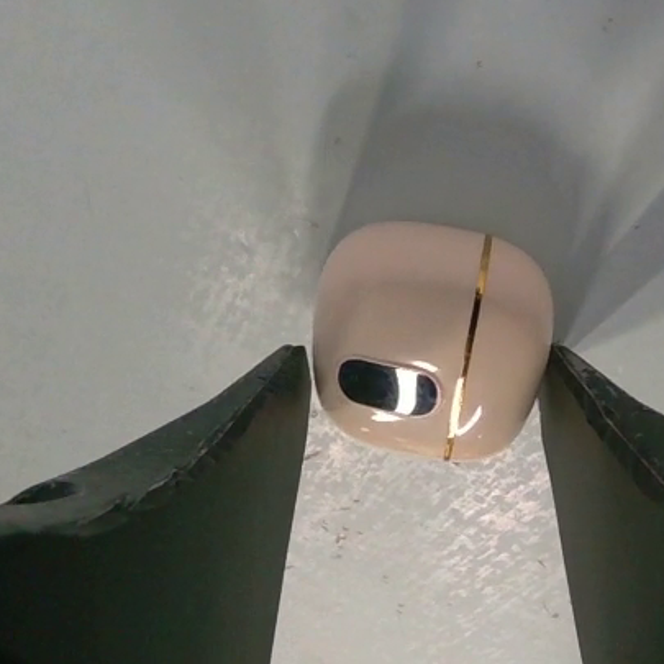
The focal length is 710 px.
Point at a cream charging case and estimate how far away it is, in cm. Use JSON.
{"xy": [428, 333], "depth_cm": 12.4}
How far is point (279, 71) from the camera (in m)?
0.12
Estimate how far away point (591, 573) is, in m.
0.11
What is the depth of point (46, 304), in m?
0.16
